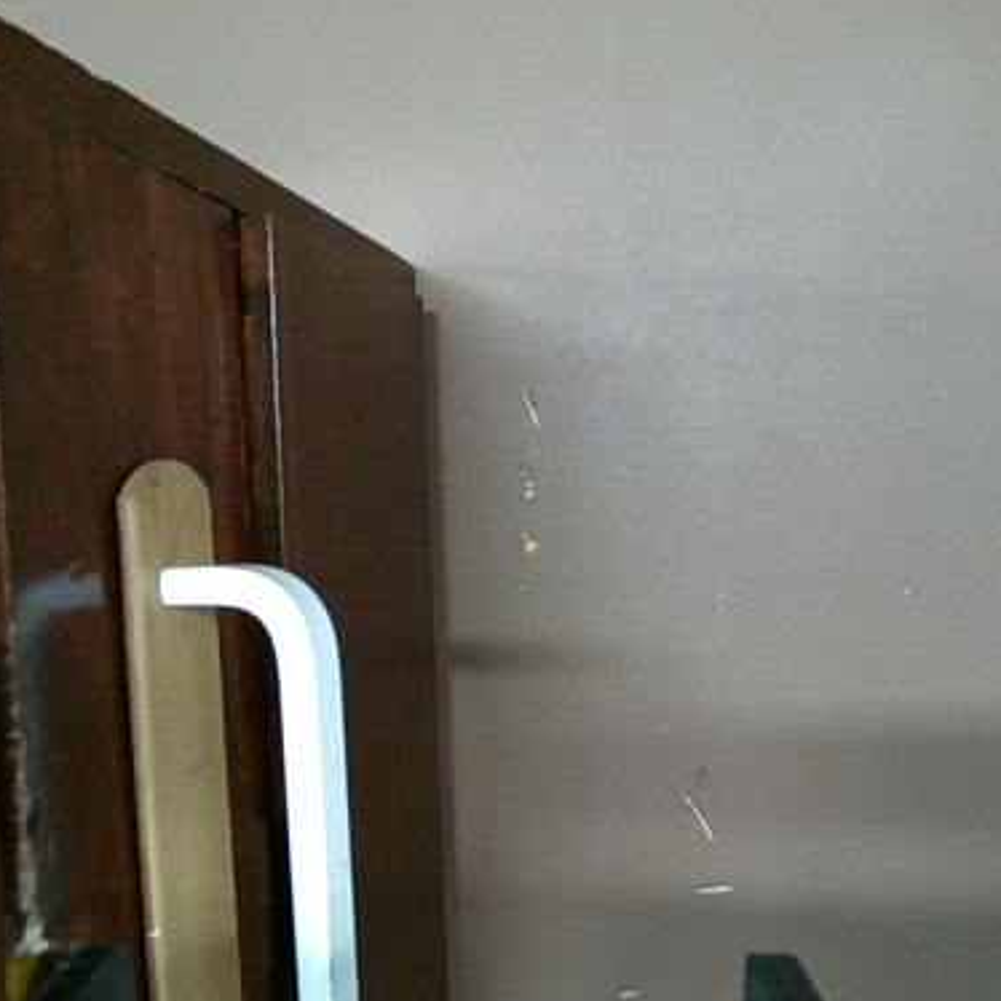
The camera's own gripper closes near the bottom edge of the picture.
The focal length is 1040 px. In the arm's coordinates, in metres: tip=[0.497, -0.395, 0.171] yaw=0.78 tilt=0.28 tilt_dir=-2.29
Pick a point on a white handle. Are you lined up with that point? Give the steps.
White handle: pixel (287, 606)
Going straight down, the gripper lands at: (626, 715)
Gap right in the picture ≈ -0.037 m
Gap up in the picture ≈ 0.055 m
Picture right, in the arm's axes = (cos(yaw), sin(yaw)) = (cos(0.78), sin(0.78)) = (0.711, 0.703)
Picture up, in the arm's axes = (-sin(yaw), cos(yaw)) = (-0.703, 0.711)
Move = gap right · picture right + gap up · picture up = -0.037 · (0.711, 0.703) + 0.055 · (-0.703, 0.711) = (-0.065, 0.013) m
Target = tip + move = (0.497, -0.395) + (-0.065, 0.013) = (0.432, -0.382) m
Distance to move = √((-0.065)² + 0.013²) = 0.066 m
Lined up (within 0.02 m)? 0.066 ≥ 0.02, so no
